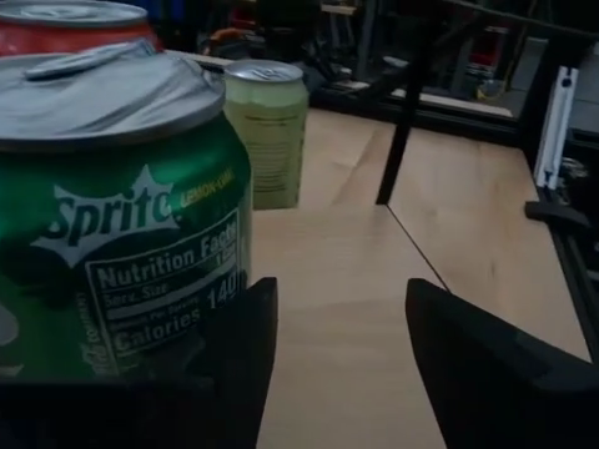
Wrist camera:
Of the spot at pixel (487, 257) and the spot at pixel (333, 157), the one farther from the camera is the spot at pixel (333, 157).
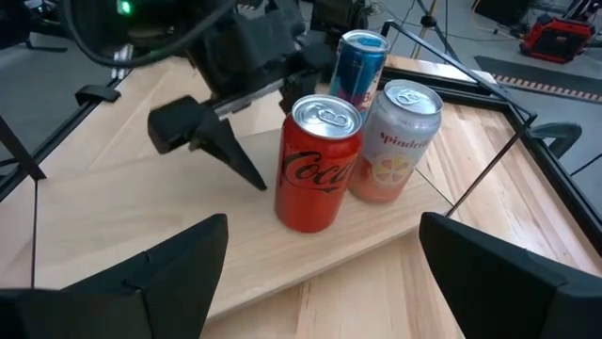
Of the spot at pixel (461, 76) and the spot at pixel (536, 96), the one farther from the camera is the spot at pixel (536, 96).
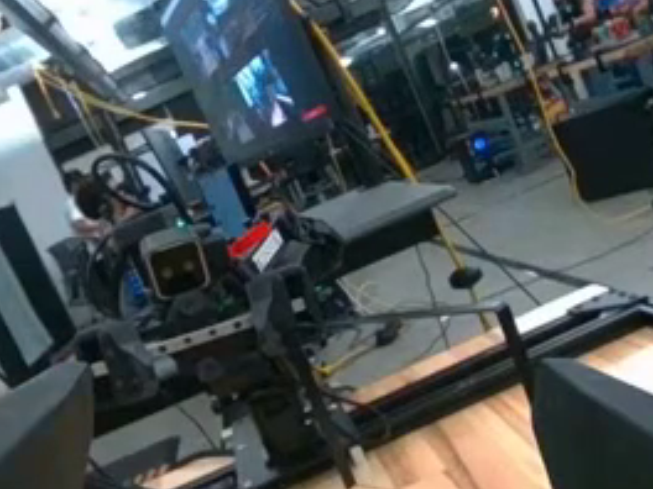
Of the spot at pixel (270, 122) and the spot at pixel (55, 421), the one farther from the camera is the spot at pixel (270, 122).
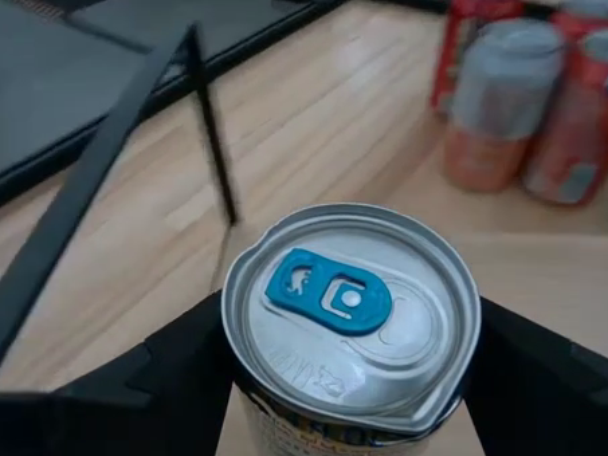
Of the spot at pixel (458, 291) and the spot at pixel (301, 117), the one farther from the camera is the spot at pixel (301, 117).
